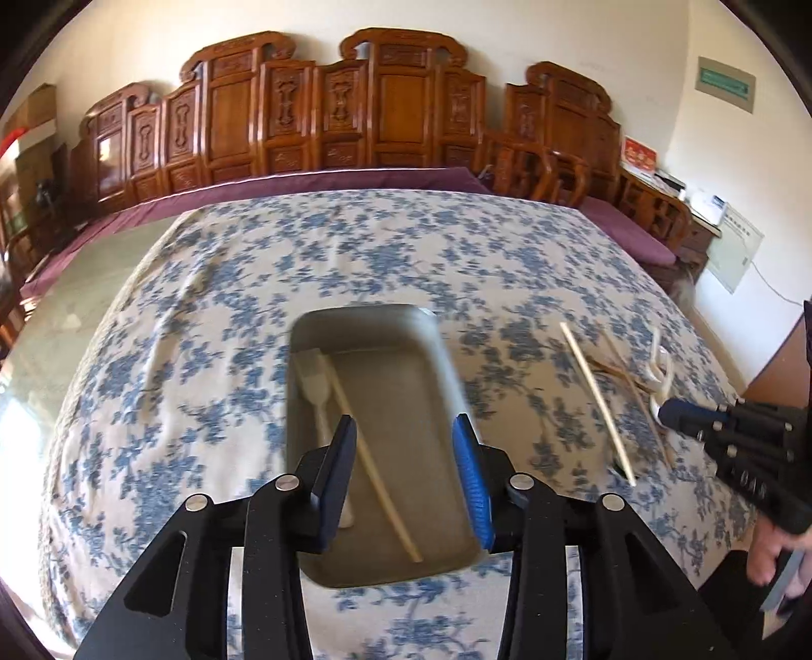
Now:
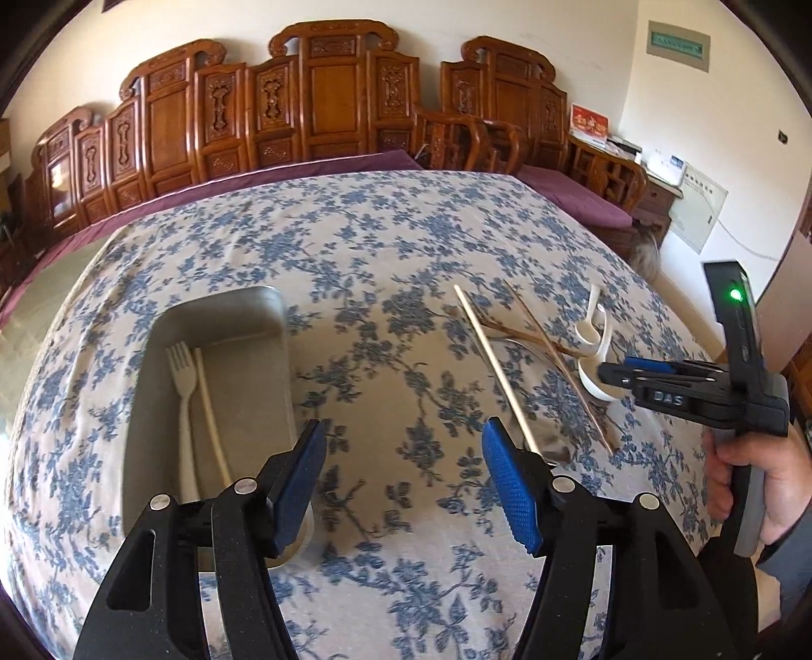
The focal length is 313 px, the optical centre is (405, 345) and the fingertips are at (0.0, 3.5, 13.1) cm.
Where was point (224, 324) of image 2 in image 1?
[360, 335]
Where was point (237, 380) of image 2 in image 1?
[373, 391]
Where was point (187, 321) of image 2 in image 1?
[323, 328]
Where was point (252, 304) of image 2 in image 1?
[396, 321]
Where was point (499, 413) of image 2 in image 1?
[596, 433]
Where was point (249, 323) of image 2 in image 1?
[387, 337]
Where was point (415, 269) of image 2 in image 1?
[519, 301]
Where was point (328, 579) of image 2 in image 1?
[477, 573]
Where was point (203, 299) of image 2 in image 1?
[345, 309]
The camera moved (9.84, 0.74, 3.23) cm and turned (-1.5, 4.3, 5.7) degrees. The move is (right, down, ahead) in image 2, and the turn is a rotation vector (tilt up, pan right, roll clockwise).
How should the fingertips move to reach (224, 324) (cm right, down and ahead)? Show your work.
In image 1: (360, 335)
Lens distortion: too large to triangulate
Estimated depth ≈ 24.5 cm
Right of the camera ≈ -16.2 cm
Down from the camera ≈ -1.9 cm
Offset = (right, down, depth) − fingertips = (-16.2, -1.9, 24.5) − (0.0, 3.5, 13.1) = (-16.2, -5.4, 11.4) cm
Would closing now pinch that exact spot? no
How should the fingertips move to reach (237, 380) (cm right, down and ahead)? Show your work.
In image 1: (373, 391)
Lens distortion: too large to triangulate
Estimated depth ≈ 23.2 cm
Right of the camera ≈ -13.9 cm
Down from the camera ≈ 2.9 cm
Offset = (right, down, depth) − fingertips = (-13.9, 2.9, 23.2) − (0.0, 3.5, 13.1) = (-13.9, -0.6, 10.1) cm
Would closing now pinch that exact spot? no
